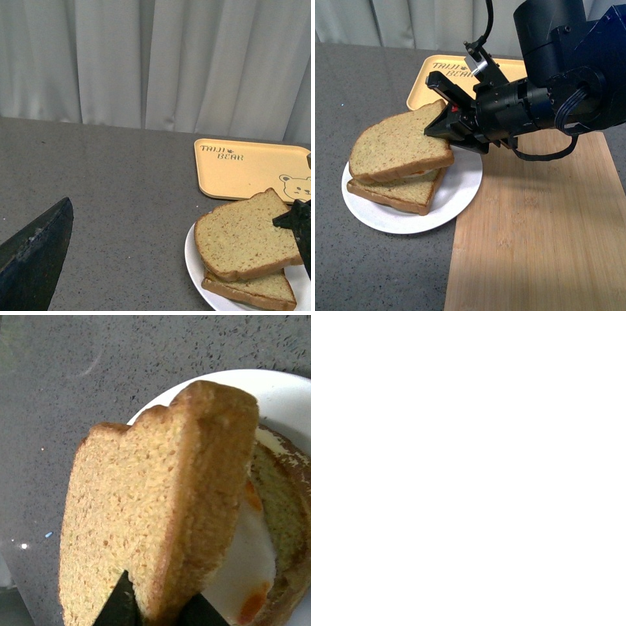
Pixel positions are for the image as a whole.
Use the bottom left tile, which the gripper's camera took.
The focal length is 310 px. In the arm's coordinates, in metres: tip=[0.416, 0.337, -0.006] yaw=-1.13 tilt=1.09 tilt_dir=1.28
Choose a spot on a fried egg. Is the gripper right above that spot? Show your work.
Fried egg: pixel (249, 557)
Where the gripper would land: (277, 565)
Error right in the picture ~ 0.012 m, after correcting for the viewing angle (in raw pixels, the point is left of the landing spot)
Error up in the picture ~ 0.006 m
Picture right, in the arm's axes = (cos(yaw), sin(yaw)) = (cos(-1.13), sin(-1.13)) = (0.427, -0.904)
Picture up, in the arm's axes = (-sin(yaw), cos(yaw)) = (0.904, 0.427)
Move = error right * picture right + error up * picture up = 0.012 * (0.427, -0.904) + 0.006 * (0.904, 0.427) = (0.011, -0.008) m
Goal = tip + move = (0.416, 0.337) + (0.011, -0.008) = (0.427, 0.329) m
Distance to move = sqrt(0.011**2 + (-0.008)**2) = 0.014 m
Lined up (within 0.02 m)? 0.014 < 0.02, so yes
